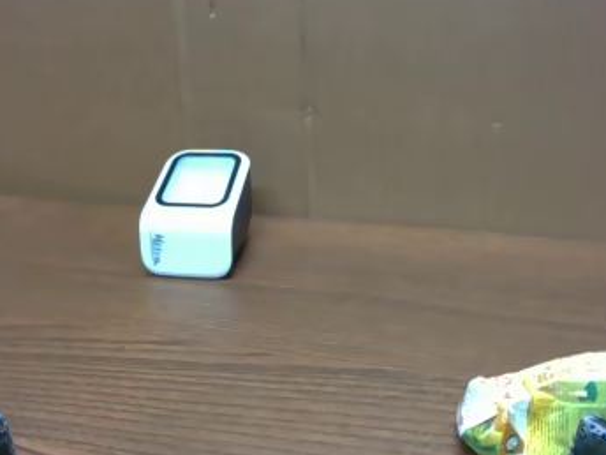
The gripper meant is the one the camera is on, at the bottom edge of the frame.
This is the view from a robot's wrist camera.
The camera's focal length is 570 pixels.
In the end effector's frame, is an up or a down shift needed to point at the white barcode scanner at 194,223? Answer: down
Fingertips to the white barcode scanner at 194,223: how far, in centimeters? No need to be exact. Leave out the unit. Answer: 44
